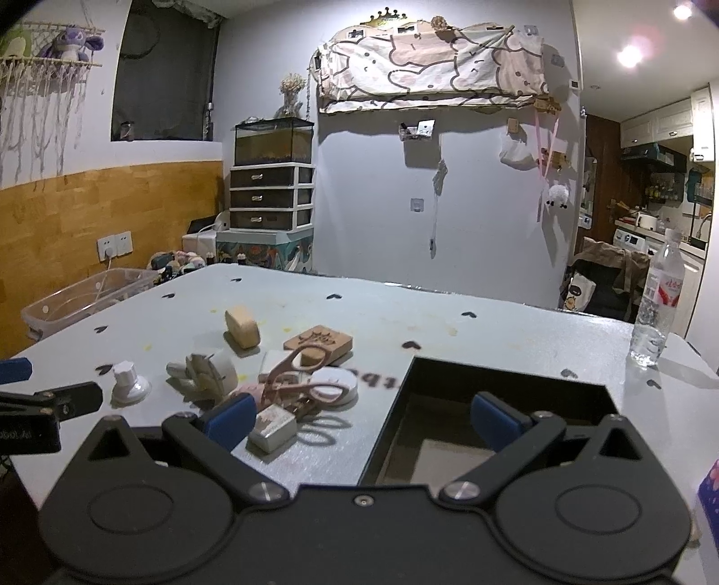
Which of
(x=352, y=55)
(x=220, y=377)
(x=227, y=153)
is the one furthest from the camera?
(x=227, y=153)

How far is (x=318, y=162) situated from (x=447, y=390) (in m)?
1.341

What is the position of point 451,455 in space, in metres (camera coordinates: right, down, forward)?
(0.076, 0.128, 0.273)

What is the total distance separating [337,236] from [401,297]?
0.914 meters

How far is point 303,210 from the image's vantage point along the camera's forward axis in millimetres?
1365

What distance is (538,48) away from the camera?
864 mm

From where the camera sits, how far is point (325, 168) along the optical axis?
138.8 centimetres

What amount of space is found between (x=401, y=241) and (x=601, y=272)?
0.853 metres

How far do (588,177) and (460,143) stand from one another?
246.1 cm

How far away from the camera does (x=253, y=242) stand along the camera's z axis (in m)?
1.273

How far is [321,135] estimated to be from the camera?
1333 mm

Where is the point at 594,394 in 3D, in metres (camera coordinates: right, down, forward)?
(0.216, 0.078, 0.256)

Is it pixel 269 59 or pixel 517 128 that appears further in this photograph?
pixel 269 59

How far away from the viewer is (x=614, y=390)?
13.87 inches

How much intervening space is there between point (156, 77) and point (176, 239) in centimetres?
80.3

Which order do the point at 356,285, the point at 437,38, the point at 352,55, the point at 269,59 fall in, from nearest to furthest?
1. the point at 356,285
2. the point at 437,38
3. the point at 352,55
4. the point at 269,59

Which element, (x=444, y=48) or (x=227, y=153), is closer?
(x=444, y=48)

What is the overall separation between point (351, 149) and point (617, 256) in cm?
118.6

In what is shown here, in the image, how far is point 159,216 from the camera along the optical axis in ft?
3.959

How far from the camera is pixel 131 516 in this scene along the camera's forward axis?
0.128 feet

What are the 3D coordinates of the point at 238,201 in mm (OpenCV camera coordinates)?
(-553, -475, 1315)

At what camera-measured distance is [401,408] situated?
0.288m

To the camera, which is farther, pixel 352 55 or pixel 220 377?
pixel 352 55
